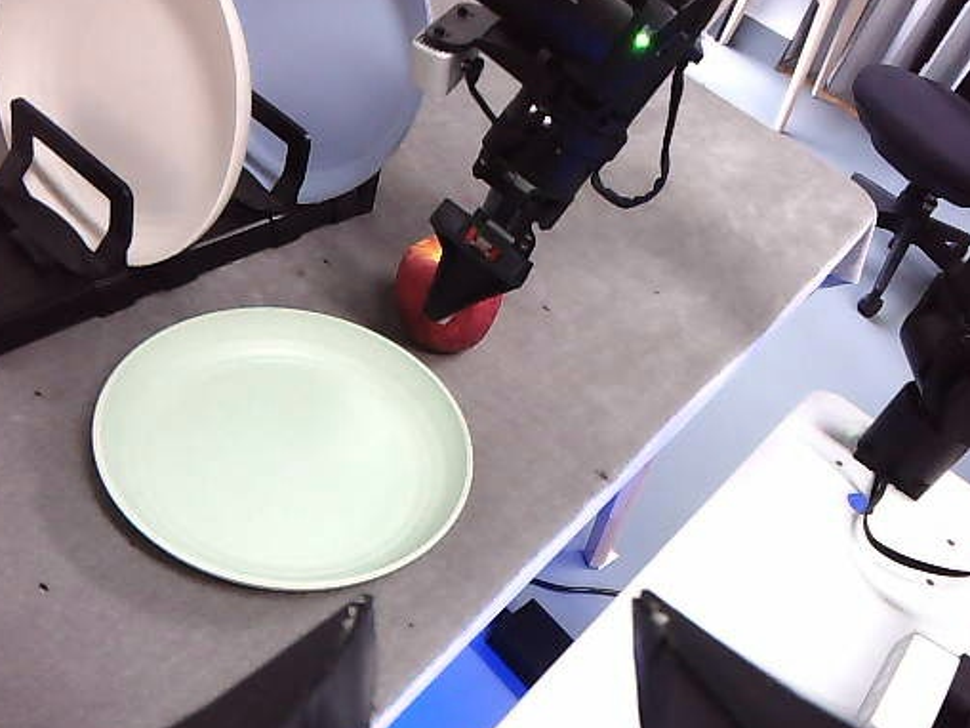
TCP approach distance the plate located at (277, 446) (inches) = 13.6
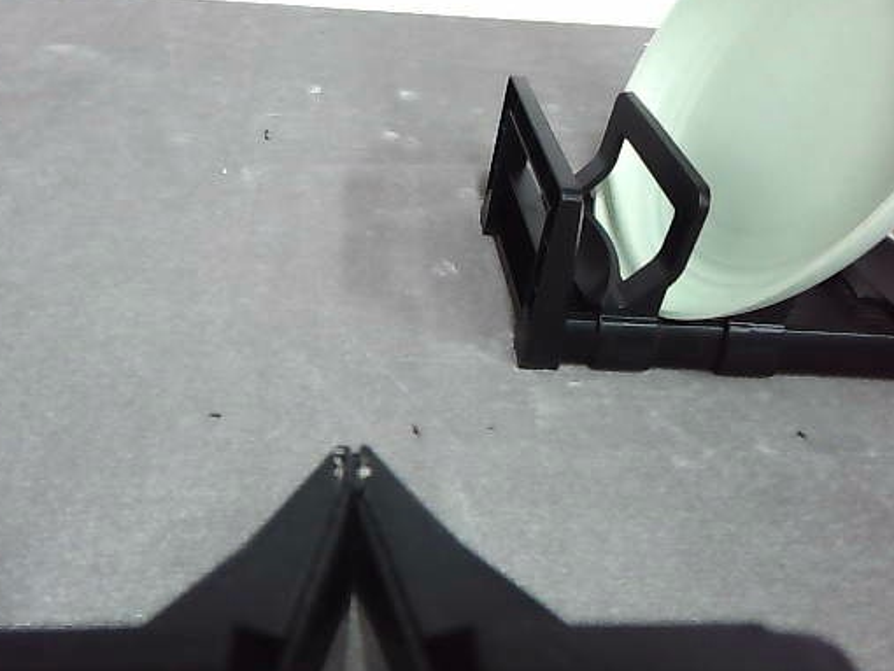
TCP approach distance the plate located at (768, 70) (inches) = 9.7
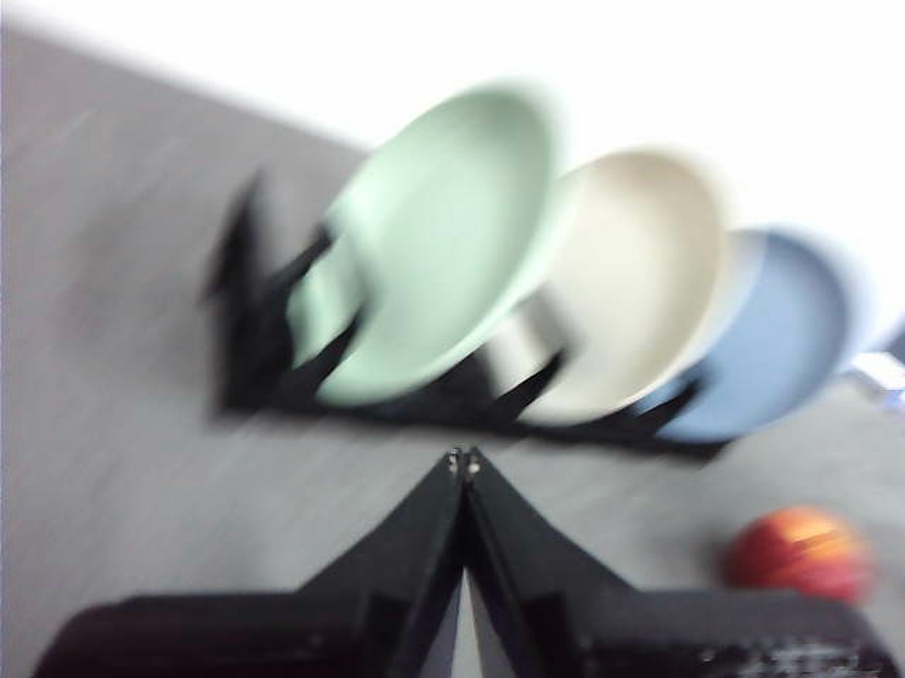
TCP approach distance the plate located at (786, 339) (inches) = 13.6
